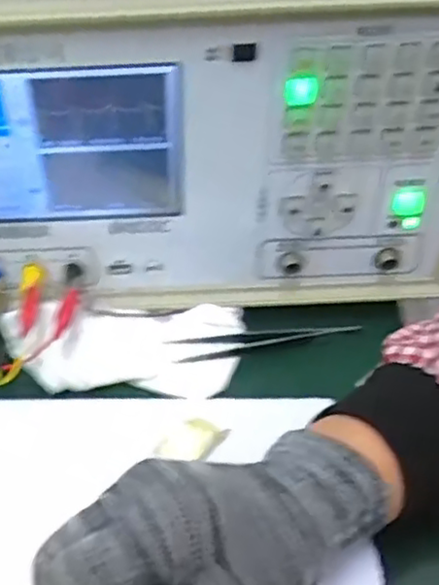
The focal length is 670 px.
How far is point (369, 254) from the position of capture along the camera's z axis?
0.420m

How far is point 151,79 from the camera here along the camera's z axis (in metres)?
0.335

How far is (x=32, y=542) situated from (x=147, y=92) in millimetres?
228

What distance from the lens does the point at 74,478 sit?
0.324m

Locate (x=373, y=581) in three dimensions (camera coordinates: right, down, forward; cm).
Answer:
(6.7, 12.7, 29.9)

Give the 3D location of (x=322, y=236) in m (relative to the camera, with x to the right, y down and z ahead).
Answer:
(0.061, -0.033, 0.407)

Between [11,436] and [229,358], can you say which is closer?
[11,436]

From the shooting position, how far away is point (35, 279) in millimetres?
395

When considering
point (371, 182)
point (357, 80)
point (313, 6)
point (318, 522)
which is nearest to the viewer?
point (318, 522)

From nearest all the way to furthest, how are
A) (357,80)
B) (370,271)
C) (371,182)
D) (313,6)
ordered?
(313,6)
(357,80)
(371,182)
(370,271)

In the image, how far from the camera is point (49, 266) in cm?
40.3

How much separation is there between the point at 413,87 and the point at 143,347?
20.5cm

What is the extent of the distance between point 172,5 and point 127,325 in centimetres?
18.5

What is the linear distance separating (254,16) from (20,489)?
25.2 centimetres

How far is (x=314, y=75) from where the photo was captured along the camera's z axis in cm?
34.0

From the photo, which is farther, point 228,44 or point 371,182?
point 371,182

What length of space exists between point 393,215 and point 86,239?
182 mm

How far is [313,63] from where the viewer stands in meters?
0.336

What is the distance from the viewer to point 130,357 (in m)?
0.396

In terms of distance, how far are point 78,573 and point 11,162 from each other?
0.227 m

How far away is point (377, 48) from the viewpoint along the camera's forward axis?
33.6 cm

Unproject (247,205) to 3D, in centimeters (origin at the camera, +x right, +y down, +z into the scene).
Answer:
(1.9, -6.3, 48.4)

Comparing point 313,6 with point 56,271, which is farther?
point 56,271
